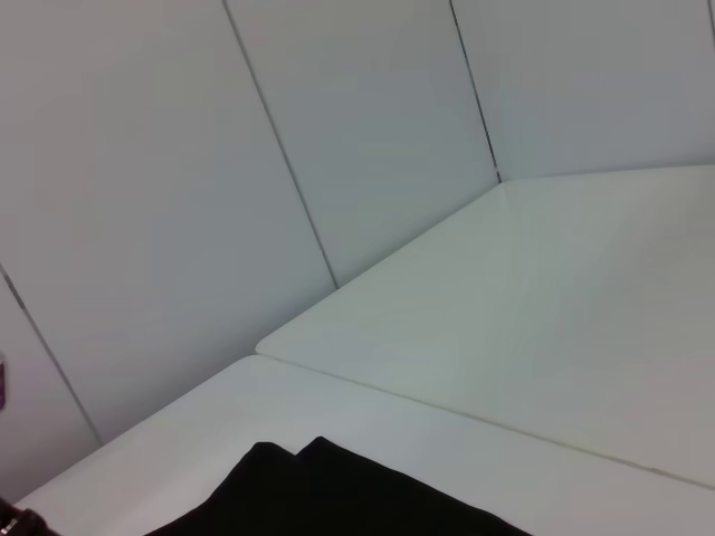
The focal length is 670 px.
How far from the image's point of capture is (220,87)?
2.915 feet

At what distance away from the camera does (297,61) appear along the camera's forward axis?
0.944 m

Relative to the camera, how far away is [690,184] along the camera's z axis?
89.1 centimetres

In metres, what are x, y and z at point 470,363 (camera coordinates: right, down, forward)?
(0.107, 0.094, 0.680)

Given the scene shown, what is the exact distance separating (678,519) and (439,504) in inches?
6.42

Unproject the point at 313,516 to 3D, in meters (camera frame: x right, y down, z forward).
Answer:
(-0.040, 0.197, 0.544)

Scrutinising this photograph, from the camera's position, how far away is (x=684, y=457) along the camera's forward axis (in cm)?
46.8

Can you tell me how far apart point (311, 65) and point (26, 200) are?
41.4 centimetres

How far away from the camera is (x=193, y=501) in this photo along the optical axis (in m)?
0.633

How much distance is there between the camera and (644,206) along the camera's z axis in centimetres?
88.4

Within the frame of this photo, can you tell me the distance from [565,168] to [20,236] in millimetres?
792

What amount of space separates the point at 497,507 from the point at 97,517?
0.407m

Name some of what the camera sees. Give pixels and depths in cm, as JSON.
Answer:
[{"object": "tabletop", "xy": [480, 419], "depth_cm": 59.0}]

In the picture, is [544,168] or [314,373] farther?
[544,168]

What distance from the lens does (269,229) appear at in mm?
958

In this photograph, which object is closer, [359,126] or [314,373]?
[314,373]

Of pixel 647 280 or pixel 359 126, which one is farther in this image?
pixel 359 126

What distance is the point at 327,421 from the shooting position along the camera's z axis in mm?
677
